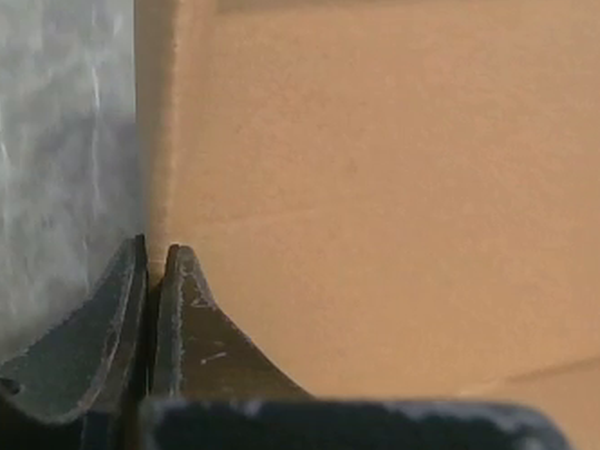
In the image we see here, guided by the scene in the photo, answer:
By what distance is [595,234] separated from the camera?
0.22m

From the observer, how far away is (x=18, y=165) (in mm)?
192

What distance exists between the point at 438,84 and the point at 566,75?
39mm

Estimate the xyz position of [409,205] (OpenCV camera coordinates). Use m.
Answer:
(0.027, -0.005, 0.184)

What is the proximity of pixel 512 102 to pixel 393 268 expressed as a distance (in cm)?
5.1

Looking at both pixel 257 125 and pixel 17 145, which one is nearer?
pixel 257 125

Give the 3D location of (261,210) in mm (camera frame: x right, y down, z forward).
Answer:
(-9, -3, 164)

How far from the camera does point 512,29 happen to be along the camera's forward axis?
17.3cm

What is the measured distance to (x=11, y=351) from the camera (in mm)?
185

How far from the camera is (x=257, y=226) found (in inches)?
6.51

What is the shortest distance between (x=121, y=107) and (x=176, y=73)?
11.0 cm

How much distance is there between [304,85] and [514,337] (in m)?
0.11

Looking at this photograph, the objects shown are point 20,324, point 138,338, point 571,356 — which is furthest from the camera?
point 571,356

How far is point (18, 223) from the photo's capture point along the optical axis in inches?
7.48

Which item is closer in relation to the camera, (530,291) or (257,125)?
(257,125)

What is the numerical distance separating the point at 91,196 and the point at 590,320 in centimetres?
15.8

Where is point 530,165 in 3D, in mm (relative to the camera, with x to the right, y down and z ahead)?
(60, -16, 196)

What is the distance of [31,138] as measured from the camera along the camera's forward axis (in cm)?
19.6

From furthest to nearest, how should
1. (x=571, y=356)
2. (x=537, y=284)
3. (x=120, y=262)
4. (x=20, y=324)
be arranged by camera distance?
(x=571, y=356) → (x=537, y=284) → (x=20, y=324) → (x=120, y=262)

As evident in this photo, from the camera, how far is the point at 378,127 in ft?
0.55

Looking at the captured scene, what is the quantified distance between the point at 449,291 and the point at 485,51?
6.7 centimetres

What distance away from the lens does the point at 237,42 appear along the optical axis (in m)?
0.14
